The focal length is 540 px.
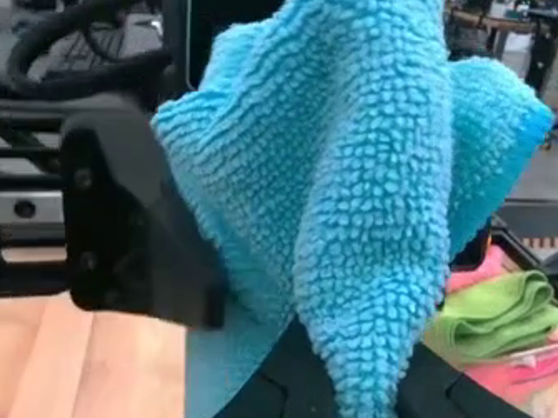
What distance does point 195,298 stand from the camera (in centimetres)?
11.9

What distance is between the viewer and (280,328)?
0.108 meters

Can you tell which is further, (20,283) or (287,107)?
(20,283)

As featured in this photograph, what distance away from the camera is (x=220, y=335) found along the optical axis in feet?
0.396

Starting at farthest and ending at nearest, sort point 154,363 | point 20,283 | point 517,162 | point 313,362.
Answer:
point 154,363, point 20,283, point 517,162, point 313,362

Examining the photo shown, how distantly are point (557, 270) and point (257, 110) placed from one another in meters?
0.680

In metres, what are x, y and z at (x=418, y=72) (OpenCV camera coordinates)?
(0.023, -0.022, 0.089)

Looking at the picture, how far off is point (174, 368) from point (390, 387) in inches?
17.17

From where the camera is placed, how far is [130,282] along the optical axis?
0.539 ft

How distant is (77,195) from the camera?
0.162m

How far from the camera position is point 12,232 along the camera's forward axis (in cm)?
17.7

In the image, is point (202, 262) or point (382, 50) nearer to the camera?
point (382, 50)

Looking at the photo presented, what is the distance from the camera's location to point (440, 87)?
9.0 centimetres

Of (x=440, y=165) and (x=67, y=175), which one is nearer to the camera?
(x=440, y=165)

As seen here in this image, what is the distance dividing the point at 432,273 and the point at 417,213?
0.010m

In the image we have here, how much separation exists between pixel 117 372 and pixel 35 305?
13.5 centimetres

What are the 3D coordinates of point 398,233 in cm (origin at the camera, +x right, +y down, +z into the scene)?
(1.9, 0.4, 8.6)

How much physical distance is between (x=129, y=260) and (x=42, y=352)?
37.8 cm

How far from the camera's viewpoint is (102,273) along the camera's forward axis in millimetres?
168

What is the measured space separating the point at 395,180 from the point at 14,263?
14.7cm

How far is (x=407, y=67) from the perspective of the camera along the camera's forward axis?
89 millimetres

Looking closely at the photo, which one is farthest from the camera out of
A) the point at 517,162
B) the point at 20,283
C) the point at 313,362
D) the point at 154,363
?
the point at 154,363

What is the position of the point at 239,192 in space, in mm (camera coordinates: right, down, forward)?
(-7, -3, 104)
